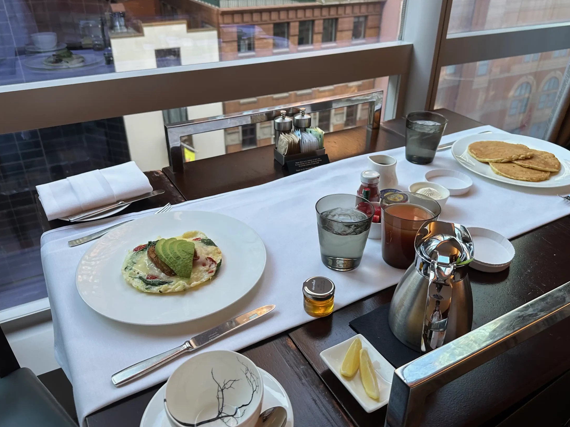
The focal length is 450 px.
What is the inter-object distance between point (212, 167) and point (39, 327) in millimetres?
912

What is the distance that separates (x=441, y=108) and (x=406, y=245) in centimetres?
94

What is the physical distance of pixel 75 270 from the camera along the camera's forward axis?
30.9 inches

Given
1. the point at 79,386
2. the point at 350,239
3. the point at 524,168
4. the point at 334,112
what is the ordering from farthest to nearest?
the point at 334,112
the point at 524,168
the point at 350,239
the point at 79,386

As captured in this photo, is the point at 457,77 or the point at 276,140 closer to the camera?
the point at 276,140

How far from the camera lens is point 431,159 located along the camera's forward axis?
1129 mm

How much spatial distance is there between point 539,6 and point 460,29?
0.48m

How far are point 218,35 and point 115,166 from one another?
0.67m

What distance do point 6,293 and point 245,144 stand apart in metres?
0.95

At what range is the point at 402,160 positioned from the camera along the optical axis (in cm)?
116

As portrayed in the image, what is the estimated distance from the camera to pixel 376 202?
0.90 metres

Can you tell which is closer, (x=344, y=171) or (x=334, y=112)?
(x=344, y=171)

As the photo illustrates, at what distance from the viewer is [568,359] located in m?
0.62

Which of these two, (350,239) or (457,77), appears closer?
(350,239)

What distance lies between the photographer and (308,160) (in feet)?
3.69

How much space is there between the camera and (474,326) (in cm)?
68

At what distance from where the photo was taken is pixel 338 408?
1.85 feet

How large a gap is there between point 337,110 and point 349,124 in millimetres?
97

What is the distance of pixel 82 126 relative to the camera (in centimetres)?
137

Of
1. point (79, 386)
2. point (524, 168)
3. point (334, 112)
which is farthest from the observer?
point (334, 112)

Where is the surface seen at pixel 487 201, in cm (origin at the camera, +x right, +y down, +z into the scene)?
(44, -3, 99)

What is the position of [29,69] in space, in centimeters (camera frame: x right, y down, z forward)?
(-69, -39, 123)

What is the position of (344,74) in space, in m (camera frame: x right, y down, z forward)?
(0.22, -0.51, 1.64)
